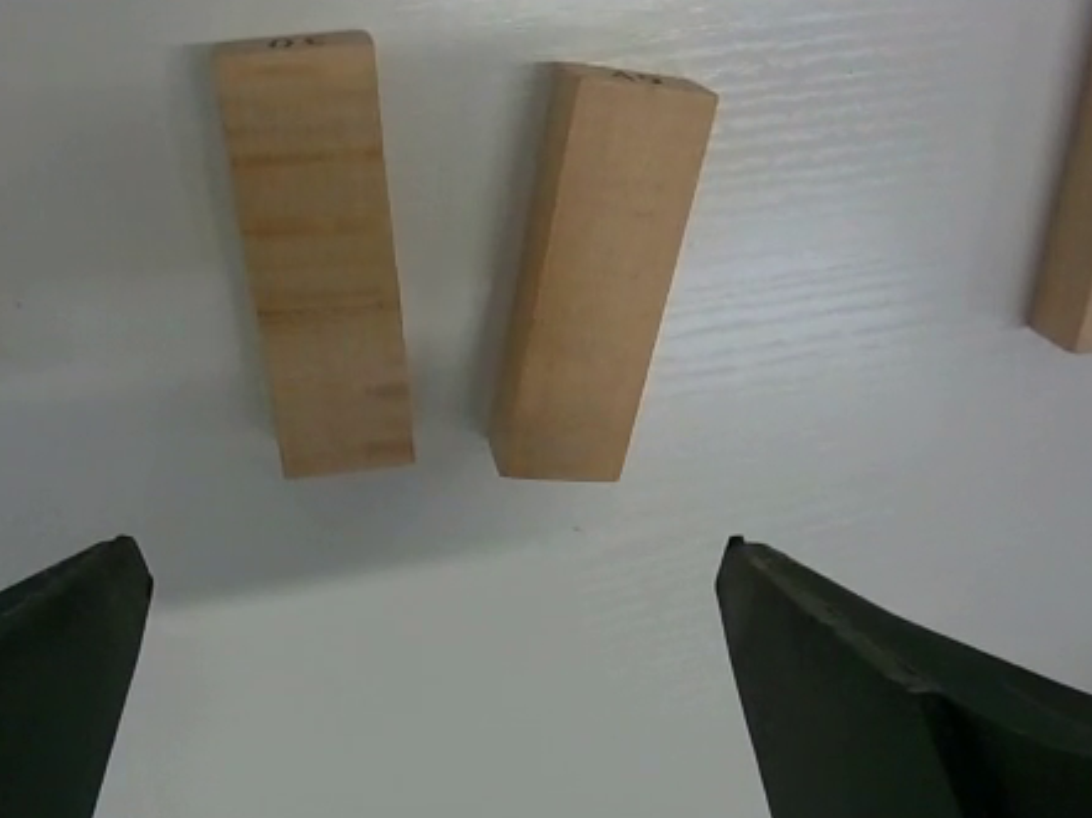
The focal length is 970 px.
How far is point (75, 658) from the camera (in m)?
0.12
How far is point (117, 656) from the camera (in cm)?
13.9
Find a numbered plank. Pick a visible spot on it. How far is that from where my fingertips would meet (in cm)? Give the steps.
Where the fingertips would meet: at (427, 559), depth ≈ 14.9 cm
Numbered plank: at (300, 97), depth ≈ 14.6 cm
Forward = object depth − fingertip depth = 14.6 − 14.9 = -0.3 cm
Right of the fingertips ≈ -1.9 cm
Down from the fingertips ≈ -7.0 cm
Distance = √(forward² + right² + down²) = √((-0.3)² + (-1.9)² + (-7.0)²) = 7.3 cm
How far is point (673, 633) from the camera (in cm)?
23.5
